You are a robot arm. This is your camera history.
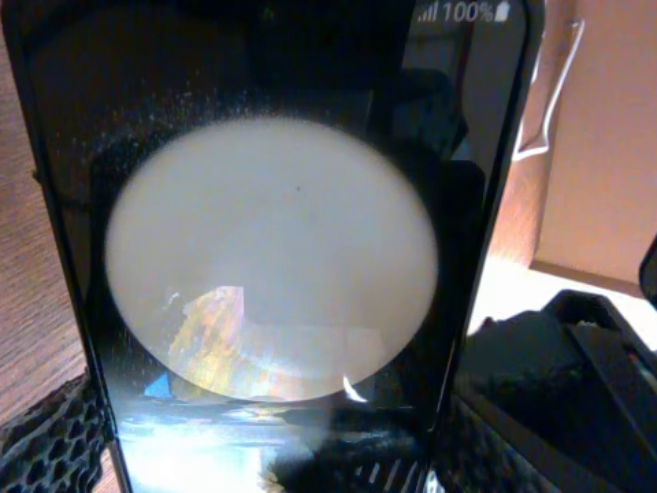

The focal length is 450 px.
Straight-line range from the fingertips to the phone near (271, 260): 35 mm.
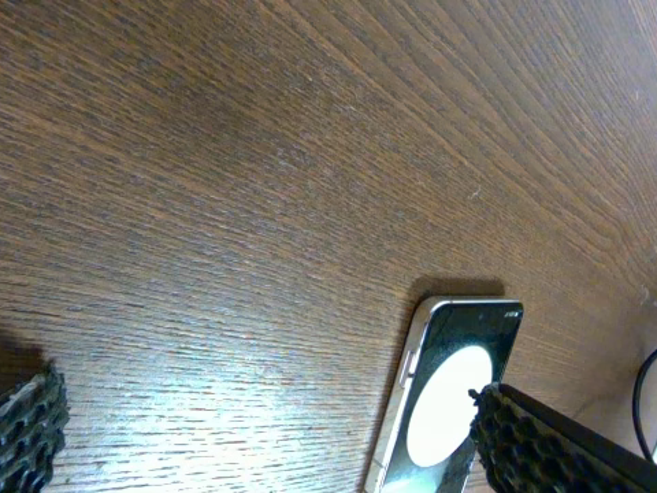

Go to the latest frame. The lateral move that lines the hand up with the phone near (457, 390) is 76 mm to the right.
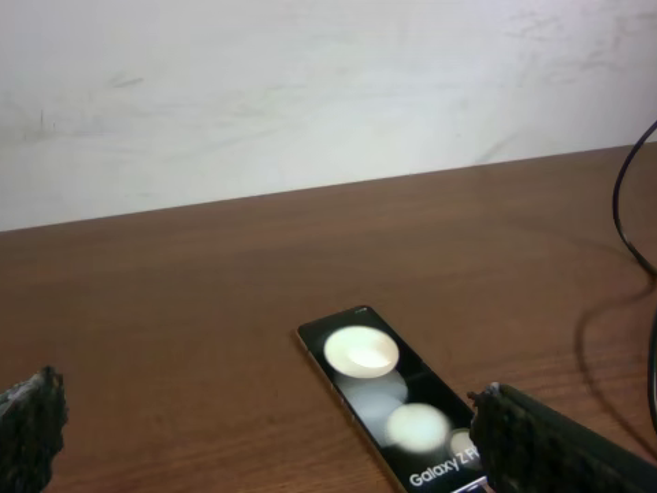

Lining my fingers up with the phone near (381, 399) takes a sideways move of 69 mm to the right.
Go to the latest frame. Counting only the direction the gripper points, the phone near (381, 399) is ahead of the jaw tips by 153 mm.
